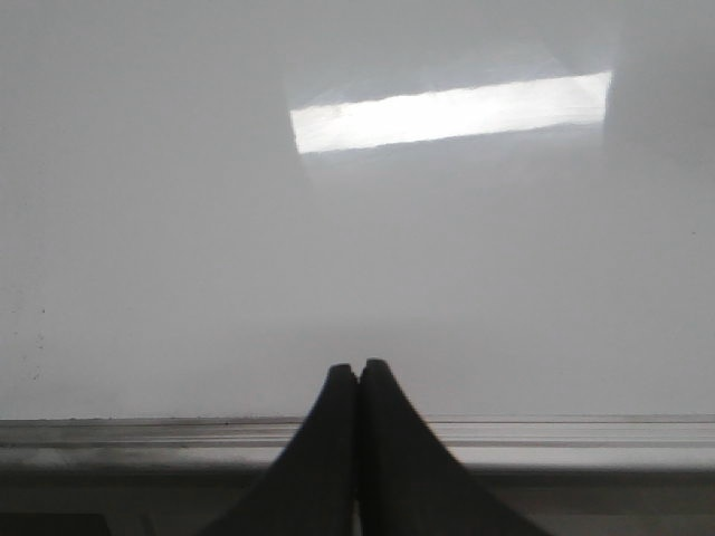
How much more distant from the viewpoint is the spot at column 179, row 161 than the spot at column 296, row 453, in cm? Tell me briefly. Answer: Roughly 16.9 cm.
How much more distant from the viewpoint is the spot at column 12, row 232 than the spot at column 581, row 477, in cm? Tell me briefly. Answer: Roughly 4.9 cm.
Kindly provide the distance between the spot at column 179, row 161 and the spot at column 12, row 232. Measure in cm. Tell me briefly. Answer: Approximately 8.2 cm.
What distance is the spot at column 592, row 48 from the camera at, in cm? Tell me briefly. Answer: I'd say 23.8 cm.
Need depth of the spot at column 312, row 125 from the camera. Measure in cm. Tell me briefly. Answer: The depth is 24.5 cm.
